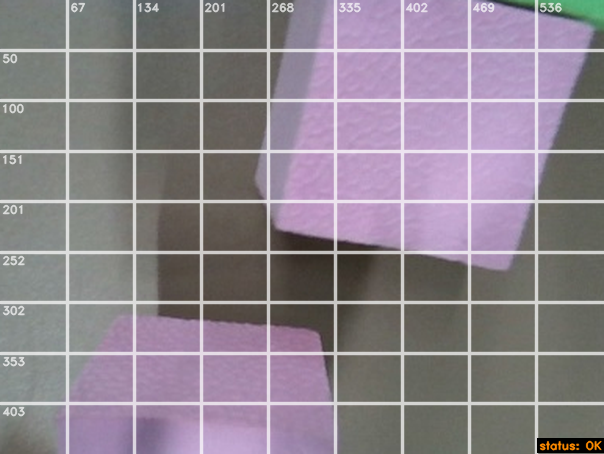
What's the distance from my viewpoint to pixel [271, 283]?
8.3 inches
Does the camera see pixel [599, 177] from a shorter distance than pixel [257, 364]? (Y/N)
N
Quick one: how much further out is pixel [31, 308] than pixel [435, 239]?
2.0 inches
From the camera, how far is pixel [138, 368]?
5.5 inches
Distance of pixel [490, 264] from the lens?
6.0 inches
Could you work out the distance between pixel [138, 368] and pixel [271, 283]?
3.1 inches
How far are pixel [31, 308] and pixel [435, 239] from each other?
5.4 inches
